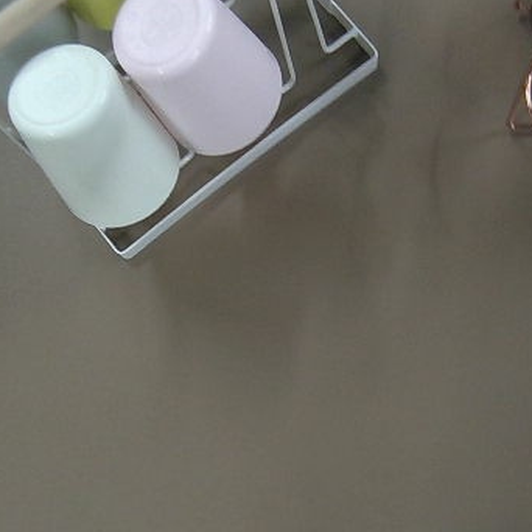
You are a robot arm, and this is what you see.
Operator: Does the cup at (103, 150) measure wider than 0.2m across?
Robot: No
Operator: Estimate the distance between the camera and the cup at (103, 150).
Robot: Roughly 0.392m.
